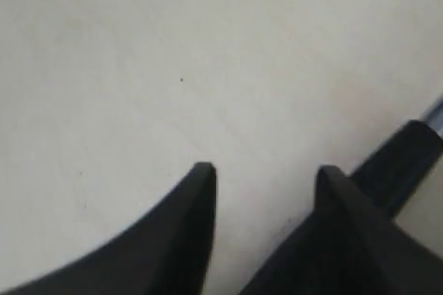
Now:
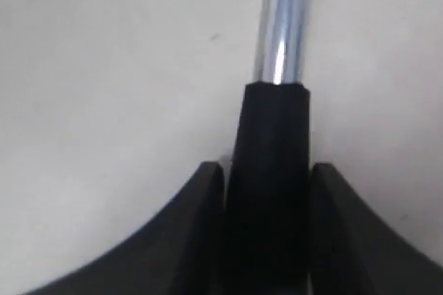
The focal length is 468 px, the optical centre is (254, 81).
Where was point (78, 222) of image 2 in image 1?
[38, 212]
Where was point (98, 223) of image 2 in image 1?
[53, 213]
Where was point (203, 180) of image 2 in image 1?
on the gripper
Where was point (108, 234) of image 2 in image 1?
[58, 222]
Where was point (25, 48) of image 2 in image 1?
[21, 90]
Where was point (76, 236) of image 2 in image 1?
[35, 222]
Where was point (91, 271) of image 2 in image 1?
on the gripper
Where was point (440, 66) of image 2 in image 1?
[296, 125]
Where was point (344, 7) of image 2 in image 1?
[239, 82]
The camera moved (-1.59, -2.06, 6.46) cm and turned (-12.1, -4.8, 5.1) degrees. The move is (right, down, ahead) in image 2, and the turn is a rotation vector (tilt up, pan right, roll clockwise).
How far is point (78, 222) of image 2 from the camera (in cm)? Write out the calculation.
Same point in image 1: (38, 212)
Lens distortion: small
With the camera's turn undone = (38, 212) rotated by (12.1, 4.8, -5.1) degrees = (98, 123)
Shift in y = 123 - 222 = -99 px
Pixels from centre = 123 - 81 = 42 px
Depth = (focal length * move down - pixels from centre * move ahead) / shift = (468 * (-2.06) - 42 * 6.46) / (-99) = (-964.08 - 271.32) / (-99) = -1235.4 / (-99) = 12.5 cm
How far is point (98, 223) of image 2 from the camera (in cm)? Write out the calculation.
Same point in image 1: (53, 213)
Lens distortion: small
With the camera's turn undone = (53, 213) rotated by (12.1, 4.8, -5.1) degrees = (112, 123)
Shift in y = 123 - 223 = -100 px
Pixels from centre = 123 - 81 = 42 px
Depth = (focal length * move down - pixels from centre * move ahead) / shift = (468 * (-2.06) - 42 * 6.46) / (-100) = (-964.08 - 271.32) / (-100) = -1235.4 / (-100) = 12.4 cm
